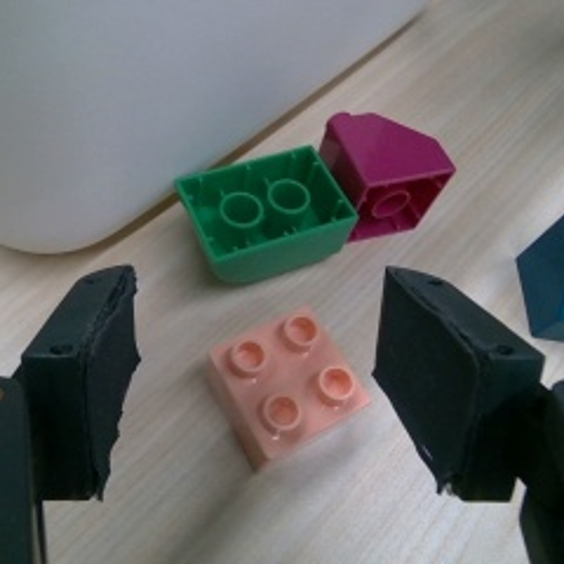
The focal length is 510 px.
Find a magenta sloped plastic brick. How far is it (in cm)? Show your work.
Position in the image: (388, 175)
Edge pixels: (339, 182), (442, 149)
Apparent size = sqrt((442 - 339)**2 + (182 - 149)**2) = 108 px
Real size ~ 3.3 cm
Depth = focal length * real size / apparent size = 510 * 3.3 / 108 = 15.6 cm
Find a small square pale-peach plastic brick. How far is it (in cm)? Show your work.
Position in the image: (287, 386)
Edge pixels: (254, 329), (312, 435)
Apparent size = sqrt((312 - 254)**2 + (435 - 329)**2) = 121 px
Real size ~ 3.0 cm
Depth = focal length * real size / apparent size = 510 * 3.0 / 121 = 12.6 cm
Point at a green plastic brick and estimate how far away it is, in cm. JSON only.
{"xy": [266, 215], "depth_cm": 15.8}
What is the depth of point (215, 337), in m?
0.16
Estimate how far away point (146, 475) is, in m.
0.14
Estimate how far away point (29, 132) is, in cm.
11.4
